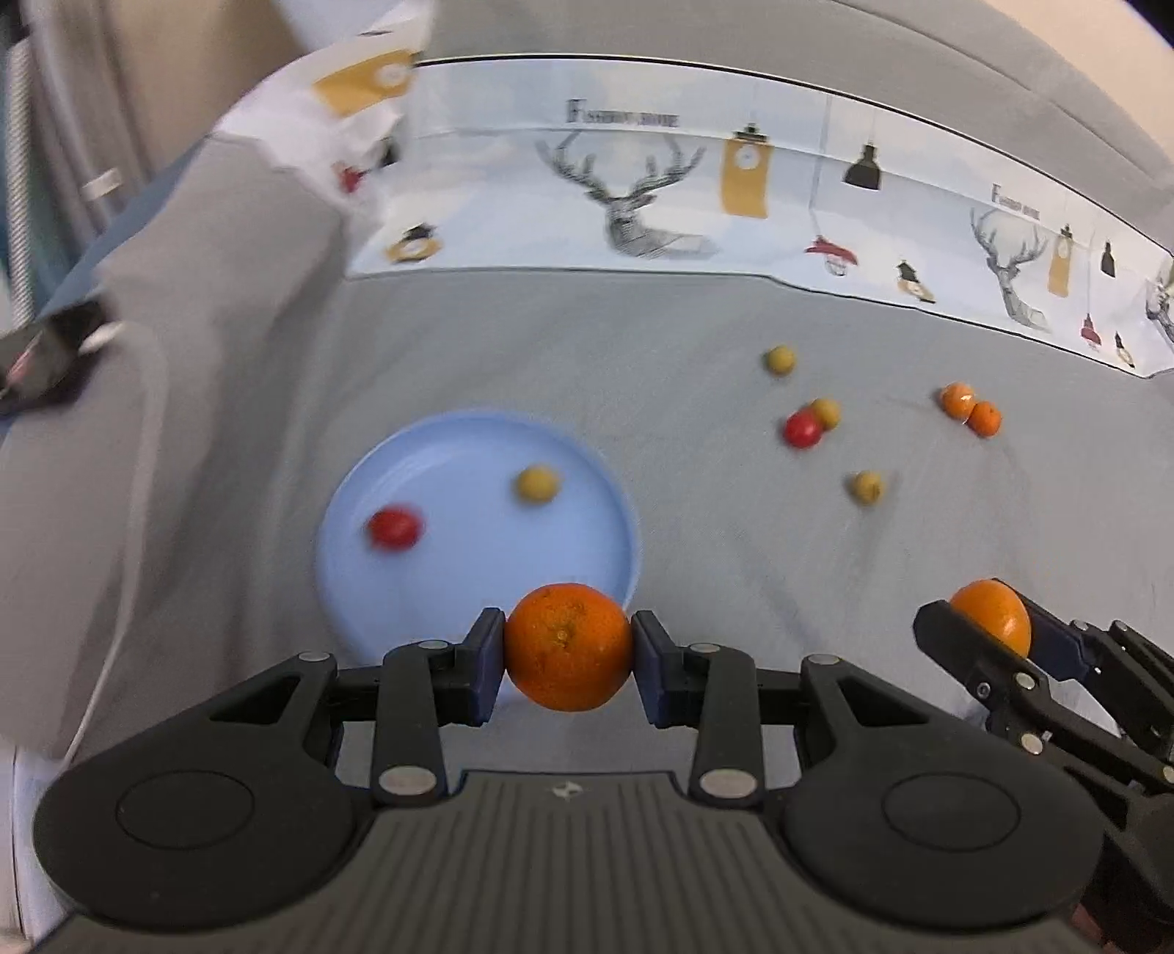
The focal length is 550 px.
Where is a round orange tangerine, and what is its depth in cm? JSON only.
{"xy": [569, 648], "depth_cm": 12.7}
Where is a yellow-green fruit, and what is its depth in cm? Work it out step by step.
Position in the image: (536, 485)
Edge pixels: (515, 484), (560, 484)
Apparent span = 560 − 515 = 45 px
Actual span ≈ 3.0 cm
Distance = focal length × actual span ÷ apparent span = 550 × 3.0 ÷ 45 = 36.7 cm
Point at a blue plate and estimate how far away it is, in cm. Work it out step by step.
Position in the image: (588, 470)
Edge pixels: (316, 559), (619, 492)
Apparent span = √((619 − 316)² + (559 − 492)²) = 310 px
Actual span ≈ 19.8 cm
Distance = focal length × actual span ÷ apparent span = 550 × 19.8 ÷ 310 = 35.1 cm
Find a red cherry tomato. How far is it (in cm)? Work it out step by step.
Position in the image: (395, 527)
Edge pixels: (393, 504), (393, 552)
Apparent span = 552 − 504 = 48 px
Actual span ≈ 3.0 cm
Distance = focal length × actual span ÷ apparent span = 550 × 3.0 ÷ 48 = 34.4 cm
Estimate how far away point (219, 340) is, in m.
0.273
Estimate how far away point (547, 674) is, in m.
0.126
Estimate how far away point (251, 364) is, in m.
0.311
